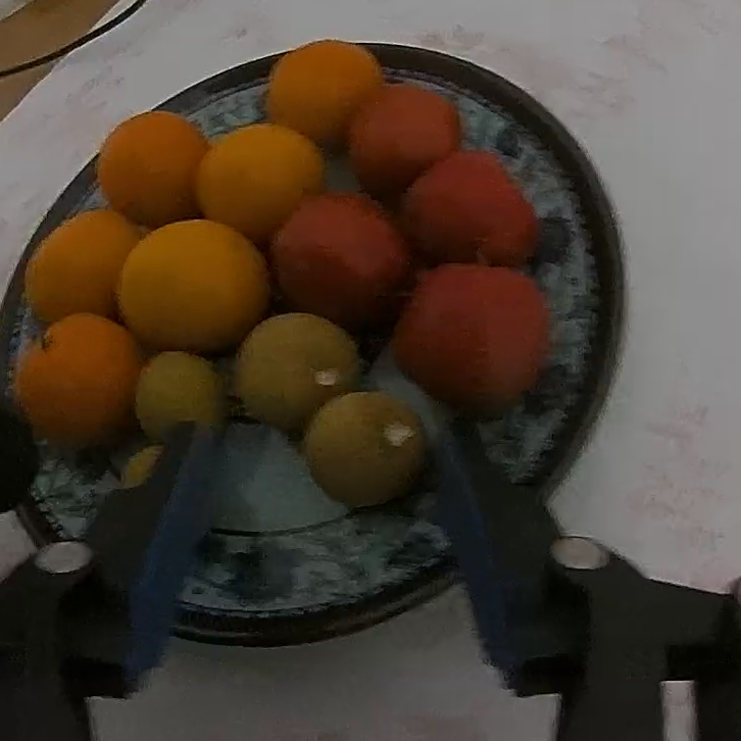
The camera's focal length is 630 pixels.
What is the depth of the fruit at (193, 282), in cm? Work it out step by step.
Physical span: about 3.2 cm
Edge pixels: (187, 350), (200, 220)
Span in the image = sqrt((200 - 187)^2 + (350 - 220)^2) = 131 px
Depth = focal length * physical span / span in the image = 630 * 3.2 / 131 = 15.4 cm
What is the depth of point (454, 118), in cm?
15.4
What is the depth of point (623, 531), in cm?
11.5
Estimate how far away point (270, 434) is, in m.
0.15
